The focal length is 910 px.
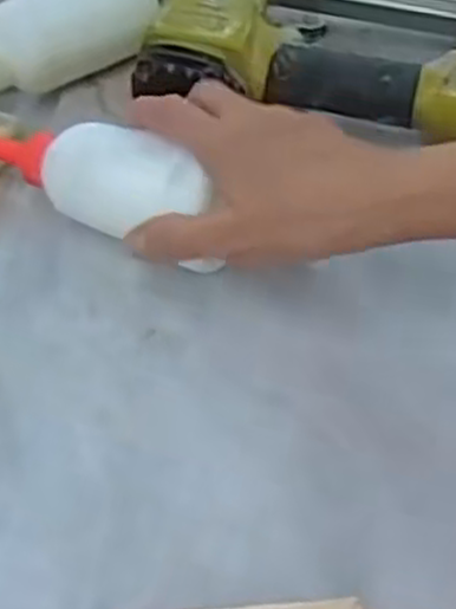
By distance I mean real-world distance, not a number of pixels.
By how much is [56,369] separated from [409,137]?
22.7cm

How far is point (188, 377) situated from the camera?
1.371 feet

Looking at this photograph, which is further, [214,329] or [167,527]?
[214,329]

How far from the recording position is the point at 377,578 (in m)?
0.353

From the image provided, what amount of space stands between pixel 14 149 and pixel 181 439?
189 mm

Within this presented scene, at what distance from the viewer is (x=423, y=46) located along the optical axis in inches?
21.93

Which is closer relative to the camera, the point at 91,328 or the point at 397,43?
the point at 91,328

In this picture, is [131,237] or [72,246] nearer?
[131,237]

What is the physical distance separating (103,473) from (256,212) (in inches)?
4.99

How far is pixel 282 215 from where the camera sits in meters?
0.374

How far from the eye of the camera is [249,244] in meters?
0.384

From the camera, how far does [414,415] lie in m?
0.401

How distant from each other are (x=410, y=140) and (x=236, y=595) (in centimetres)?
26.6

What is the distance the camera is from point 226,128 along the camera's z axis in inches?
16.01

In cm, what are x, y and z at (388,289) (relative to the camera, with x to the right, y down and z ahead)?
(7.9, -0.8, 44.5)

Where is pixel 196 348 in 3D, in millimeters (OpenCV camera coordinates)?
(-14, 20, 431)

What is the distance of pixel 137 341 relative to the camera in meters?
0.436

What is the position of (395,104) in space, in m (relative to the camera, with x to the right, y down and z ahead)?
(0.090, -0.107, 0.481)

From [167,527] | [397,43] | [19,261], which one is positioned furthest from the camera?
[397,43]

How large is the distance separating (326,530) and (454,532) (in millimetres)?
51

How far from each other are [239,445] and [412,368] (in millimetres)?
90

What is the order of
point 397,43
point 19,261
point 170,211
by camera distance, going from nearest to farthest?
1. point 170,211
2. point 19,261
3. point 397,43

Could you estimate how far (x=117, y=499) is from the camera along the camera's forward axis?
38.0cm
